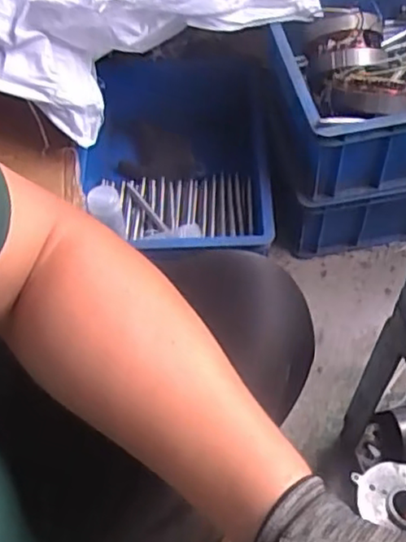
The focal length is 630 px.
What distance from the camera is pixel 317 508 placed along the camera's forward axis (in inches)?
12.44

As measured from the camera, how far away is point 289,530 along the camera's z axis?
1.019 ft

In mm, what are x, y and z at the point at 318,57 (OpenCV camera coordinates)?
(170, -313, 919)

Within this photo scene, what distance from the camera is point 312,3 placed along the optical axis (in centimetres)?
91.8

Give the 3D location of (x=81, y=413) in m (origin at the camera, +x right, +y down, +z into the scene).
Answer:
(-0.077, 0.091, 0.404)

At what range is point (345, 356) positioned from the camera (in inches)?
36.82

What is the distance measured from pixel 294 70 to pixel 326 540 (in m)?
0.709

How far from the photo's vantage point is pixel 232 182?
3.483ft

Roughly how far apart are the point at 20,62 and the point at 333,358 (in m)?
0.613

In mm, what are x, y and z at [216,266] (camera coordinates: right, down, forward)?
(11, -4, 485)

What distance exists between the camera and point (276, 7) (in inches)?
36.18

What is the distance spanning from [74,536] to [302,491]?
0.254 metres

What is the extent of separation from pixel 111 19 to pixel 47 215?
0.551m

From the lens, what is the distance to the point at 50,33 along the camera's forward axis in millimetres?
901

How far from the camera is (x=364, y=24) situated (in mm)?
882

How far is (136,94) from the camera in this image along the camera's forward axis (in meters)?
1.103
